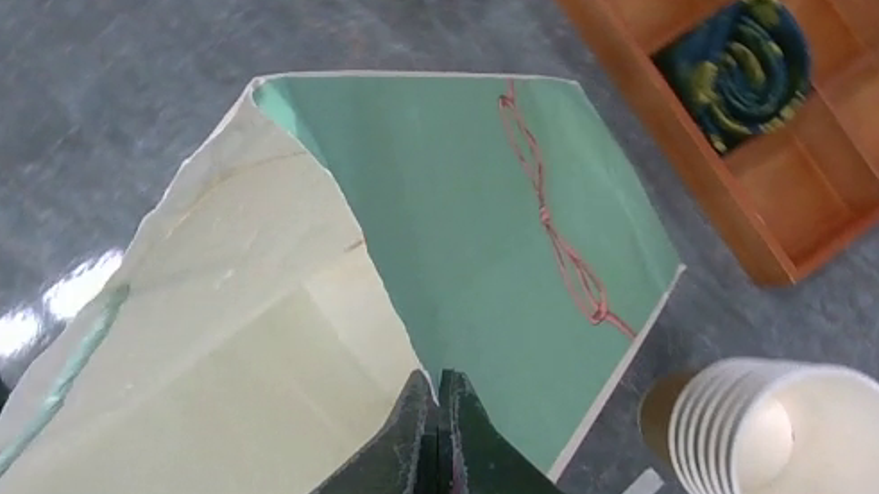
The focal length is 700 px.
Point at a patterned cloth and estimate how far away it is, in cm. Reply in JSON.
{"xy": [736, 68], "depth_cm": 44.5}
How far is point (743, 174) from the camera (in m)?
0.49
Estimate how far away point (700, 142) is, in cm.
44.0
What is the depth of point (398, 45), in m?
0.48
